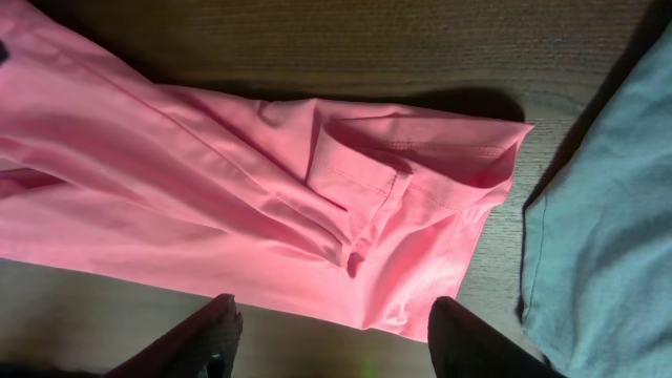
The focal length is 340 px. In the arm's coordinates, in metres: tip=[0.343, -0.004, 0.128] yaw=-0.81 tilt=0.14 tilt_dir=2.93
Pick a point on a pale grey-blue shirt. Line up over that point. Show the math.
Pale grey-blue shirt: pixel (610, 210)
Spot straight below the gripper: (356, 155)
Error right in the picture ≈ 0.155 m
Error up in the picture ≈ -0.034 m
Picture right, in the arm's axes = (cos(yaw), sin(yaw)) = (cos(-0.81), sin(-0.81)) = (0.689, -0.724)
Picture up, in the arm's axes = (-sin(yaw), cos(yaw)) = (0.724, 0.689)
Move = error right * picture right + error up * picture up = 0.155 * (0.689, -0.724) + (-0.034) * (0.724, 0.689) = (0.082, -0.136) m
Goal = tip + move = (0.343, -0.004) + (0.082, -0.136) = (0.425, -0.140) m
Distance to move = sqrt(0.082^2 + (-0.136)^2) = 0.159 m
Lined up before moving (within 0.02 m)? 0.159 >= 0.02, so no
